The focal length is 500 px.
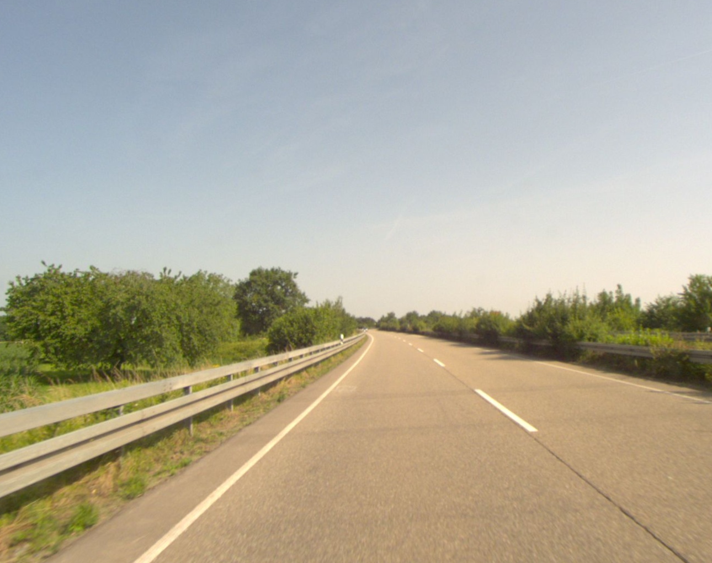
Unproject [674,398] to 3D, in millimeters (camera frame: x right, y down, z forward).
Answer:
(6541, 2377, 9613)

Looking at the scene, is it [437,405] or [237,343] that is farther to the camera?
[237,343]

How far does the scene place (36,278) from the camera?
3825 cm

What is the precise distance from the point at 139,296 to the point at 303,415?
3037 cm

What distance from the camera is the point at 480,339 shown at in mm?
39418

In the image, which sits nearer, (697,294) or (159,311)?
(159,311)

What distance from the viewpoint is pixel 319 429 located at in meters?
8.39

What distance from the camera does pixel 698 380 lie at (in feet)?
37.4

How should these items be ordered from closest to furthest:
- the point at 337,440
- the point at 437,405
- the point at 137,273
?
the point at 337,440 < the point at 437,405 < the point at 137,273

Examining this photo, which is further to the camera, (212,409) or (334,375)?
(334,375)

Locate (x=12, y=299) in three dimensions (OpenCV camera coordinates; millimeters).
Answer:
(-24567, 1468, 38501)

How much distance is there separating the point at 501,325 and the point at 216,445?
27399 millimetres

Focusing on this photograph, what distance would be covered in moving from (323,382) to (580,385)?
7.82 m

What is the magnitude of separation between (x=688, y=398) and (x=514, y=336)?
16.9m

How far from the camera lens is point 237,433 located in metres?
8.64

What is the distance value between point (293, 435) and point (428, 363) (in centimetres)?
1448

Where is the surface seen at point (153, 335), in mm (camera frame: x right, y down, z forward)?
(-13465, 3788, 34778)

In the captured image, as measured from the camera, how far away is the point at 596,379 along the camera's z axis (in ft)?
43.4

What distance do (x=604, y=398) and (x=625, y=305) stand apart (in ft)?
150

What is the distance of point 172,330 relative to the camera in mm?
33794

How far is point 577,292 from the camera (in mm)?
20518

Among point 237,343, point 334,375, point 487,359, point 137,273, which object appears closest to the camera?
point 334,375

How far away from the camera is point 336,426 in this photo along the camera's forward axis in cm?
860
